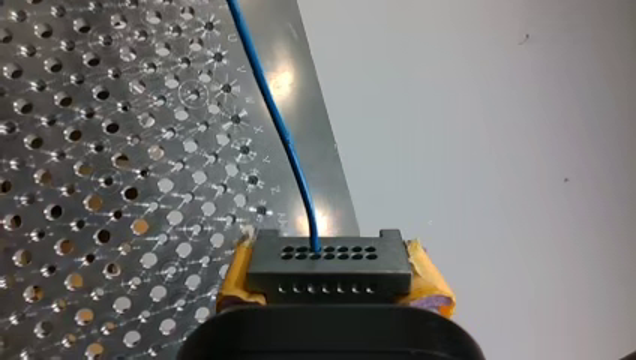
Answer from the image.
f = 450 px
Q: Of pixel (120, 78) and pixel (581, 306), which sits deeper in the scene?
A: pixel (581, 306)
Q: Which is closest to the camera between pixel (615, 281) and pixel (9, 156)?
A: pixel (9, 156)
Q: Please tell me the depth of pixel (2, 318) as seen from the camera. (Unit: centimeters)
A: approximately 23.6 cm
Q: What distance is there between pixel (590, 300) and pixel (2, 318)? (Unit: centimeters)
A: approximately 44.1 cm
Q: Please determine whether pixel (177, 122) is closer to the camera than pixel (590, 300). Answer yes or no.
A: yes
